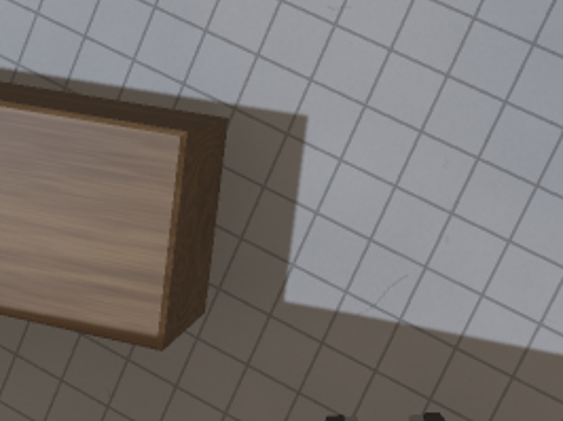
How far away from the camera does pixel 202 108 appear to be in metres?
0.19

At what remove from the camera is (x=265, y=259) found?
193 millimetres

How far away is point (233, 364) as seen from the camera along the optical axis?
0.20 m

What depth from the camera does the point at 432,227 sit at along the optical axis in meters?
0.18

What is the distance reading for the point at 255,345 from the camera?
0.20 m

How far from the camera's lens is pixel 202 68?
18.9cm
